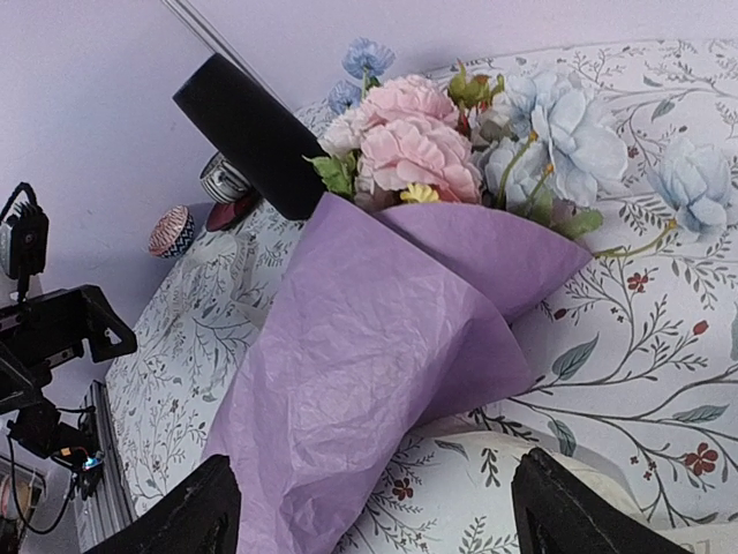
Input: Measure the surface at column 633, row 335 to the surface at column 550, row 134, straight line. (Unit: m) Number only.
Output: 0.117
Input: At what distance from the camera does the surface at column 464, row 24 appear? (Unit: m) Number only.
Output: 0.423
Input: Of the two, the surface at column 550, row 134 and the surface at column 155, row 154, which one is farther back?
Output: surface at column 155, row 154
